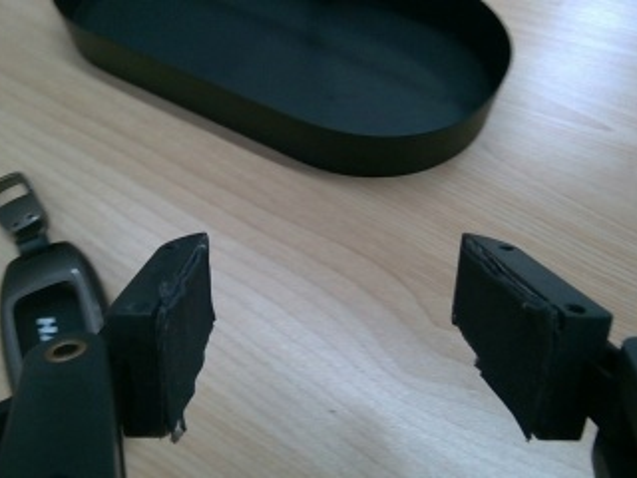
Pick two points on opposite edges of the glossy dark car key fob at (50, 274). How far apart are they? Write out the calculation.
Actual span ≈ 3.6 cm
Endpoints: (3, 280), (92, 270)
Span in the image = √((92 - 3)² + (280 - 270)²) = 90 px
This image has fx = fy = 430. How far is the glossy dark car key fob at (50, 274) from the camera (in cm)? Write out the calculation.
Depth = focal length · actual span / span in the image = 430 · 3.6 / 90 = 17.2 cm
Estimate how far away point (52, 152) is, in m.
0.237
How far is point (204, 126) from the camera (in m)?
0.246
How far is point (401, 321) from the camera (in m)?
0.184
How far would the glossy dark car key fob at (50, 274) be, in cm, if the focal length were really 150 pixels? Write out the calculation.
Depth = focal length · actual span / span in the image = 150 · 3.6 / 90 = 6.0 cm
